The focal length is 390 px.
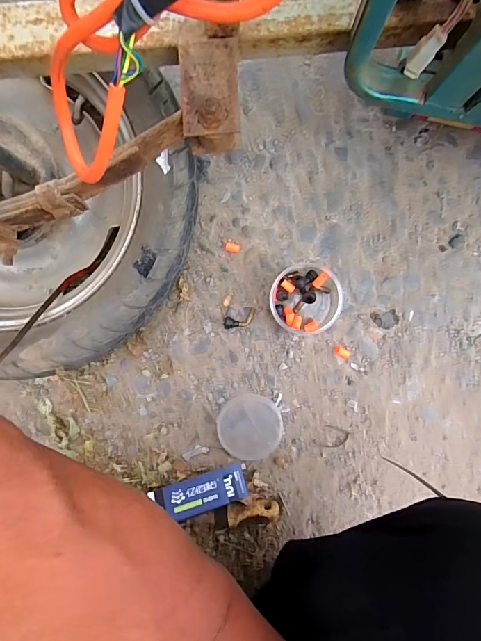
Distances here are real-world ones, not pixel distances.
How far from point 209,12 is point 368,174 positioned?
34.4cm

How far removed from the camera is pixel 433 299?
0.491 meters

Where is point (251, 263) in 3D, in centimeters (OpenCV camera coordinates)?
(1.5, -7.2, 49.9)

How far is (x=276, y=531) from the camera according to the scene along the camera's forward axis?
0.509 m

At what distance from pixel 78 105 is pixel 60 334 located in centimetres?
26.3

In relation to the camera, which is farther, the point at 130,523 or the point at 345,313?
the point at 345,313

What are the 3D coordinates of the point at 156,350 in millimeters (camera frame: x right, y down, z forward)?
(-108, 39, 502)

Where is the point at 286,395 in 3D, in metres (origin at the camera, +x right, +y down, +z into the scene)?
(0.060, 0.097, 0.503)

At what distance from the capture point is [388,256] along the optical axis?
0.492 meters

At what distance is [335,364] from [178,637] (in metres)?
0.356

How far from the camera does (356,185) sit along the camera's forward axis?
490mm

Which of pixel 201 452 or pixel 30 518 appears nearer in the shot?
pixel 30 518

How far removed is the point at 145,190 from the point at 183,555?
0.346m

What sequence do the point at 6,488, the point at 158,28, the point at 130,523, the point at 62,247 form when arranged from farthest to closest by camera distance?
1. the point at 62,247
2. the point at 158,28
3. the point at 130,523
4. the point at 6,488

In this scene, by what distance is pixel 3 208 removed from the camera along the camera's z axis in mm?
342

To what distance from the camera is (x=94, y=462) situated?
19.97 inches

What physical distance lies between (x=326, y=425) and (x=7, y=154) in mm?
452

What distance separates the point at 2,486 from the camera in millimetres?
151

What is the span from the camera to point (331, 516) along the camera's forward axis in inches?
19.90

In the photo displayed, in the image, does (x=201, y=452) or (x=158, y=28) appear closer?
(x=158, y=28)

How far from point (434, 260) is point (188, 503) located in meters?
0.427

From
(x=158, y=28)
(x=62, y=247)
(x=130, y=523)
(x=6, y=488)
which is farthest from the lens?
(x=62, y=247)

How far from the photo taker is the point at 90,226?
1.533ft
